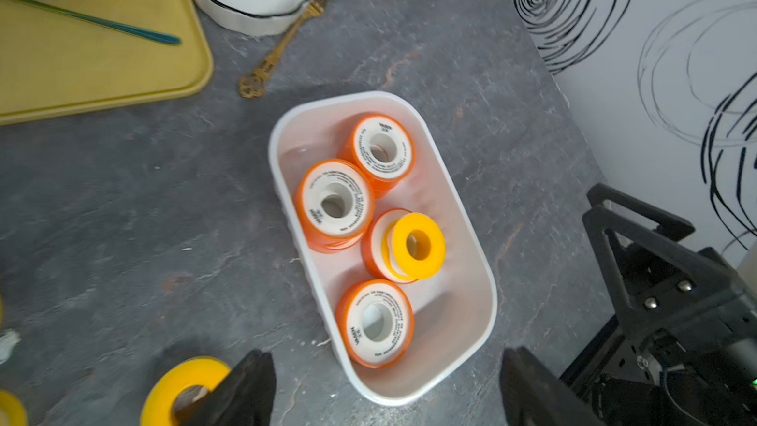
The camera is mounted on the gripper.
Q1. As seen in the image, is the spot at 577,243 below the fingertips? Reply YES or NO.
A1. NO

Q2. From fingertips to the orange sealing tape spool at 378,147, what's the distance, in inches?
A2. 10

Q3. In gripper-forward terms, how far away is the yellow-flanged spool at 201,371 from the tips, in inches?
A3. 3

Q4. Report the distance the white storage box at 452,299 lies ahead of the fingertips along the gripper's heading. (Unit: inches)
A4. 8

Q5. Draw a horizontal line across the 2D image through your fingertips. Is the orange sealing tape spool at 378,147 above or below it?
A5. above

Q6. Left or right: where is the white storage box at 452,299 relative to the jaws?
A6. right

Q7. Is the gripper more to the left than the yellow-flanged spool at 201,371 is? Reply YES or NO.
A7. NO

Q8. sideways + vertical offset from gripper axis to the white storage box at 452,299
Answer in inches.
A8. right: 3, then down: 7

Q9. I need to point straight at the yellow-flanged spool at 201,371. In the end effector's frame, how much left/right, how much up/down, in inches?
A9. left: 5, then down: 5

